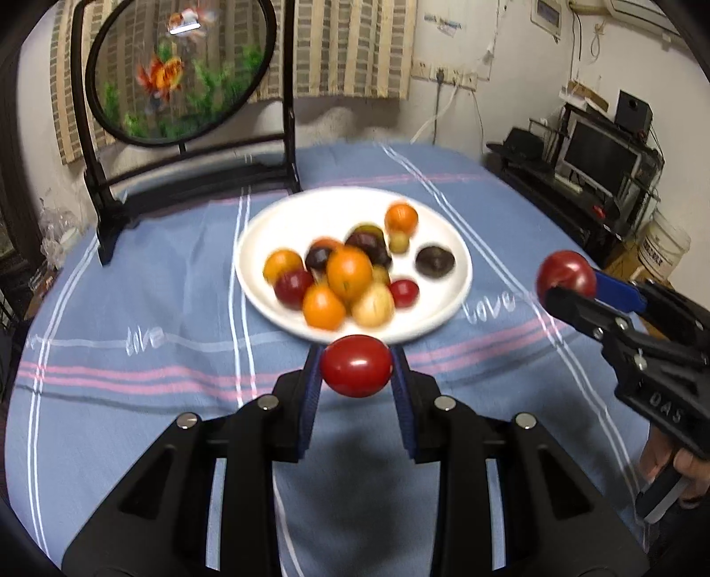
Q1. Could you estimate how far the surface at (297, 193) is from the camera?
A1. approx. 39.5 cm

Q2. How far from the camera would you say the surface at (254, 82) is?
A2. approx. 29.4 cm

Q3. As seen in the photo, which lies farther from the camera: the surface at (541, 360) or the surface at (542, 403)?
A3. the surface at (541, 360)

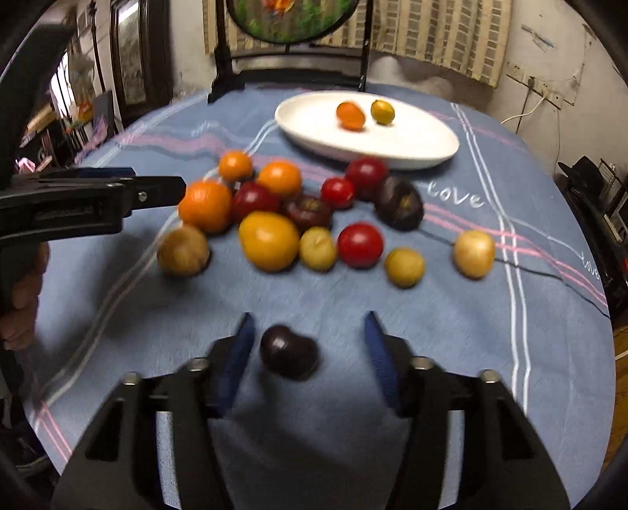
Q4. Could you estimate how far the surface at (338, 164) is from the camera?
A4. approx. 25.4 cm

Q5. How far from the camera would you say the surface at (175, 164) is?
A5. approx. 26.6 cm

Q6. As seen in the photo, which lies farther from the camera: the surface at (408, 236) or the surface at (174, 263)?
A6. the surface at (408, 236)

